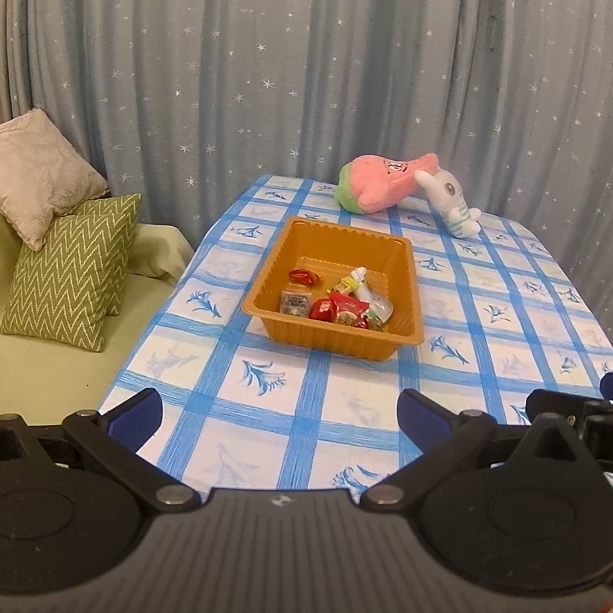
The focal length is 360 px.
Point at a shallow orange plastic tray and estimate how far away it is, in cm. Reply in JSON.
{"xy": [406, 289], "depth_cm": 49.2}
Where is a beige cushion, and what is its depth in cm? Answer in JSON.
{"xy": [28, 173], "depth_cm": 81.6}
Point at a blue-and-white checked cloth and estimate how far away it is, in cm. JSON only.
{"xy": [507, 298], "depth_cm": 57.3}
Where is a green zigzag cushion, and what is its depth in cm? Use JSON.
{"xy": [73, 274], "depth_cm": 84.0}
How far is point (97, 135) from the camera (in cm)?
104.7
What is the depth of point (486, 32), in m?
0.638
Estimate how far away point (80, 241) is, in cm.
85.8
